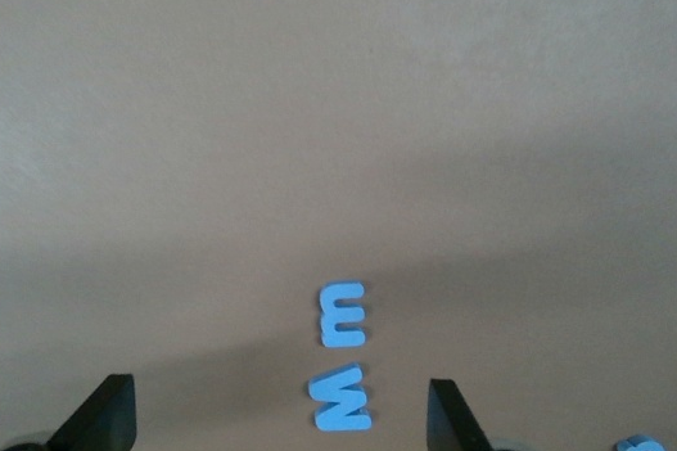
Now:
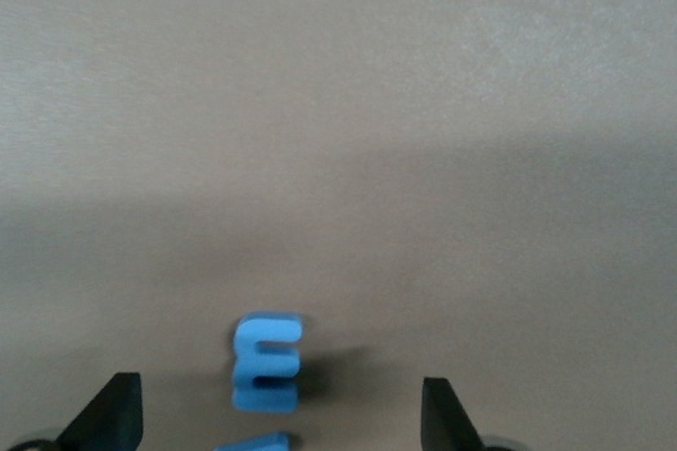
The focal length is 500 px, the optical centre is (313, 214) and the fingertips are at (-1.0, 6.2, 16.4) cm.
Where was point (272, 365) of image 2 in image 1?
[346, 315]
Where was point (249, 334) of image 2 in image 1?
[329, 296]
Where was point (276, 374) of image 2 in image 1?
[350, 321]
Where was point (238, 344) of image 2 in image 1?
[322, 303]
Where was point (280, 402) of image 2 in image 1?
[355, 339]
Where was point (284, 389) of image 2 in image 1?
[356, 330]
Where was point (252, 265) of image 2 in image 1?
[326, 250]
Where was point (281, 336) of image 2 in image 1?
[350, 295]
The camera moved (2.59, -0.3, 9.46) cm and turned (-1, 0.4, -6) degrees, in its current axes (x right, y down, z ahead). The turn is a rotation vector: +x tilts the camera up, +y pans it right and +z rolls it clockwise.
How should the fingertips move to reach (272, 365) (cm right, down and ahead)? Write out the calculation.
In image 1: (346, 315)
Lens distortion: small
Corrected for the turn = (346, 315) rotated by (1, -0.4, 6) degrees = (332, 309)
Parallax in x = 332 − 272 = 60 px
Pixels from centre = 332 − 313 = 19 px
Depth = (focal length × move right − pixels from centre × move ahead) ÷ parallax = (500 × 2.59 − 19 × 9.46) ÷ 60 = (1295 − 179.74) ÷ 60 = 1115.26 ÷ 60 = 18.6 cm
Right of the camera = (x − centre x) × depth ÷ focal length = (272 − 313) × 18.6 ÷ 500 = -1.5 cm
Down from the camera = (y − centre y) × depth ÷ focal length = (365 − 214) × 18.6 ÷ 500 = 5.6 cm
From the fingertips = (right, down, depth) − fingertips = (-1.5, 5.6, 18.6) − (-1.0, 6.2, 16.4) = (-0.5, -0.6, 2.2) cm
Between the fingers? no
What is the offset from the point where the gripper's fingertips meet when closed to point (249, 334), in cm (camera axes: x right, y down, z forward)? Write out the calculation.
In image 1: (329, 296)
Lens distortion: small
Corrected for the turn = (329, 296) rotated by (1, -0.4, 6) degrees = (317, 288)
Parallax in x = 317 − 249 = 68 px
Pixels from centre = 317 − 313 = 4 px
Depth = (focal length × move right − pixels from centre × move ahead) ÷ parallax = (500 × 2.59 − 4 × 9.46) ÷ 68 = (1295 − 37.84) ÷ 68 = 1257.16 ÷ 68 = 18.5 cm
Right of the camera = (x − centre x) × depth ÷ focal length = (249 − 313) × 18.5 ÷ 500 = -2.4 cm
Down from the camera = (y − centre y) × depth ÷ focal length = (334 − 214) × 18.5 ÷ 500 = 4.4 cm
From the fingertips = (right, down, depth) − fingertips = (-2.4, 4.4, 18.5) − (-1.0, 6.2, 16.4) = (-1.4, -1.8, 2.1) cm
Between the fingers? no
